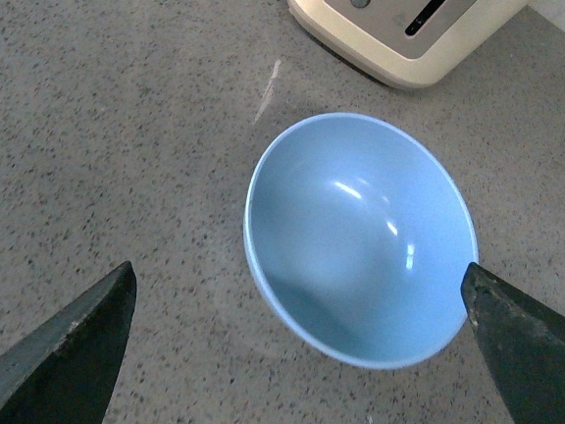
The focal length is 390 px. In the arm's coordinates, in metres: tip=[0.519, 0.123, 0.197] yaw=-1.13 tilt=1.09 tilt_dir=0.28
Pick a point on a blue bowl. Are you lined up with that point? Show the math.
Blue bowl: at (360, 239)
Where the gripper would land if lowered vertically: (201, 352)
Error right in the image ≈ 0.094 m
Error up in the image ≈ 0.072 m
Image right, in the arm's axes = (cos(yaw), sin(yaw)) = (cos(-1.13), sin(-1.13)) = (0.427, -0.904)
Image up, in the arm's axes = (-sin(yaw), cos(yaw)) = (0.904, 0.427)
Move = error right * image right + error up * image up = 0.094 * (0.427, -0.904) + 0.072 * (0.904, 0.427) = (0.105, -0.054) m
Target = tip + move = (0.519, 0.123) + (0.105, -0.054) = (0.624, 0.069) m
Distance to move = sqrt(0.105^2 + (-0.054)^2) = 0.118 m
Lined up (within 0.02 m)? 0.118 >= 0.02, so no
